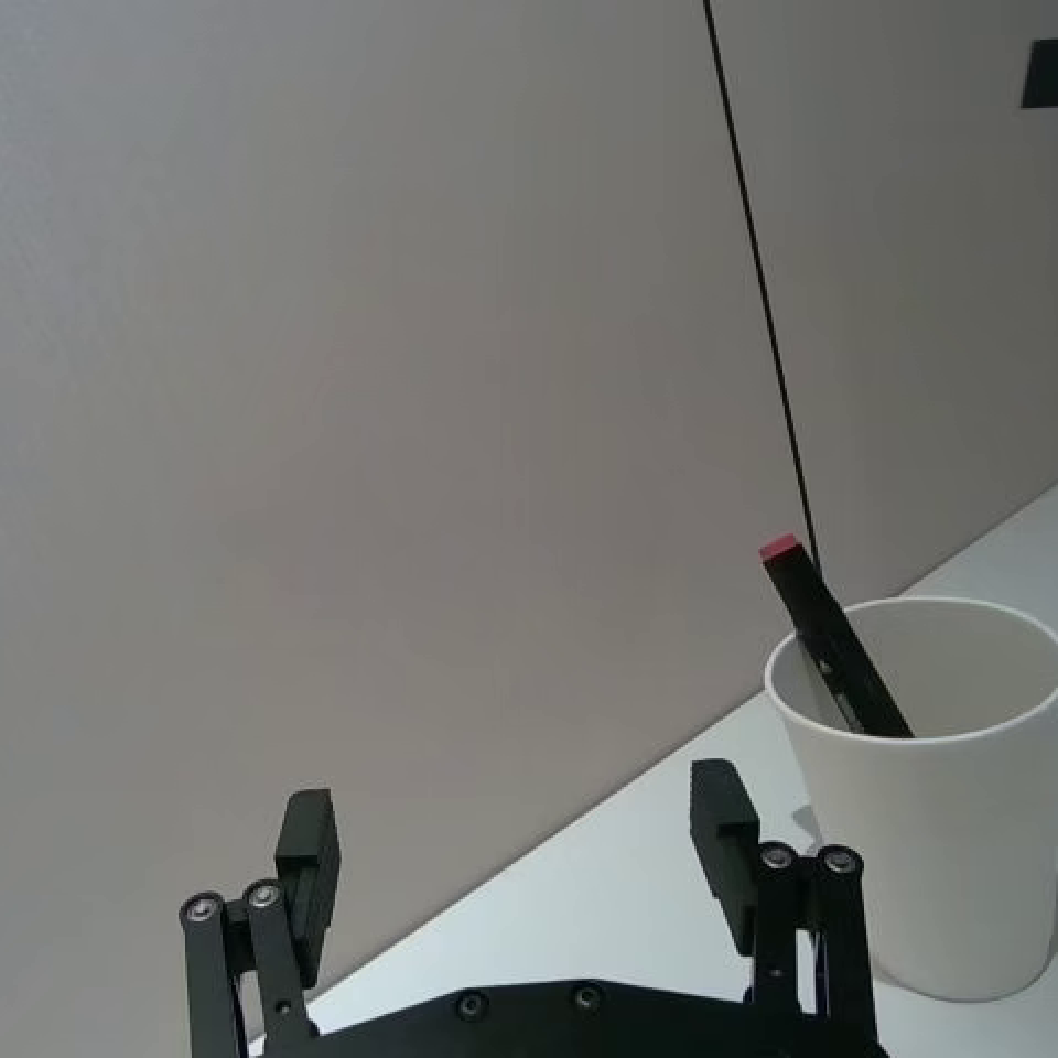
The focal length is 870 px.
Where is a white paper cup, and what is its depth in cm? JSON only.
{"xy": [948, 810], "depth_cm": 25.0}
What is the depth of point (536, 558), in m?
0.396
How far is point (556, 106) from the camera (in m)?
0.374
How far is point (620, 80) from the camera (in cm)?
38.9
